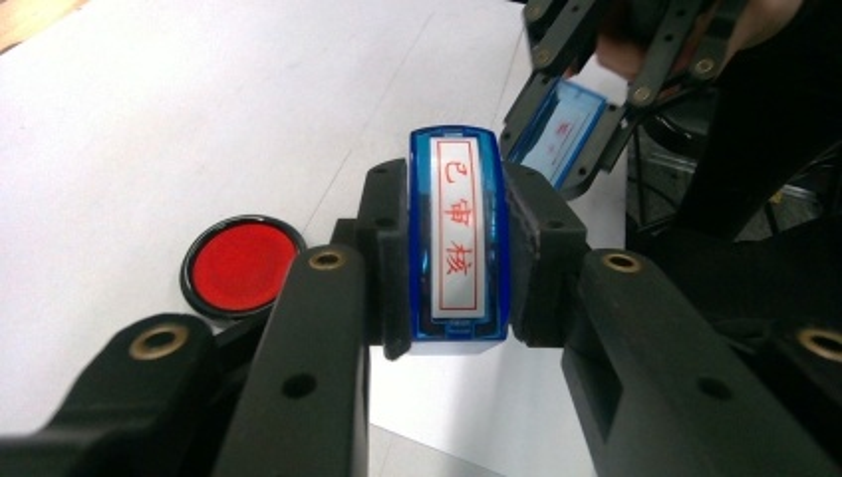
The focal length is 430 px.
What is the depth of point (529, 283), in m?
0.088
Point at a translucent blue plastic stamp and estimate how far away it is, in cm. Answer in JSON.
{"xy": [553, 138], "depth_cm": 16.9}
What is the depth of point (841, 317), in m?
0.245
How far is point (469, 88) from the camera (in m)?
0.367
